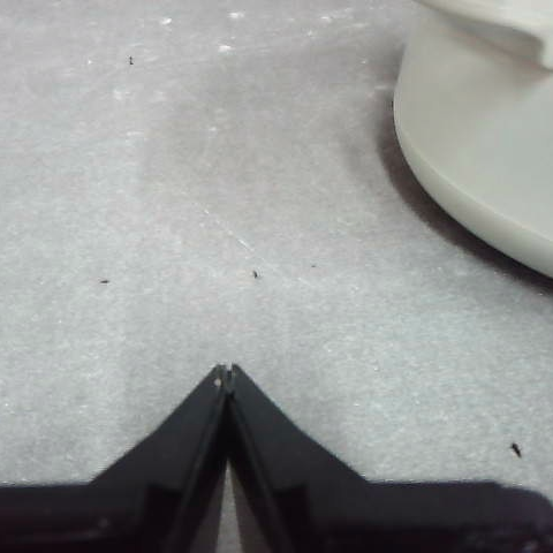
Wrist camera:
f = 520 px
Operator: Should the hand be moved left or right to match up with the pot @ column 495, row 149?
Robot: Right for the pot @ column 495, row 149.
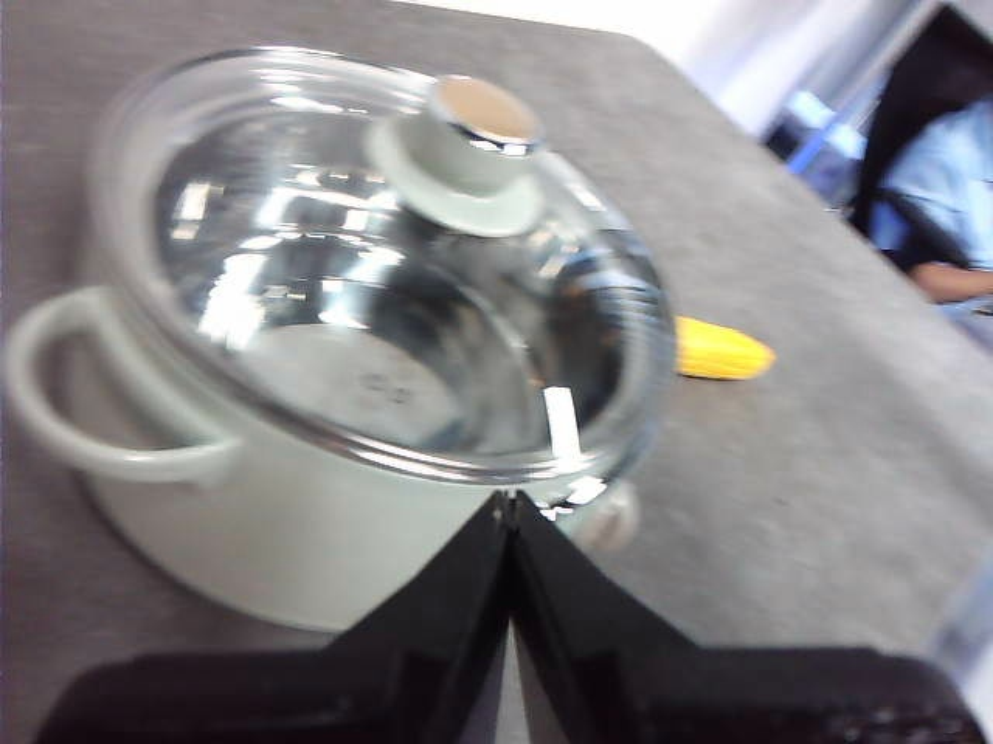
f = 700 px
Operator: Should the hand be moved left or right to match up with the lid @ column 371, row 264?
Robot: Left for the lid @ column 371, row 264.
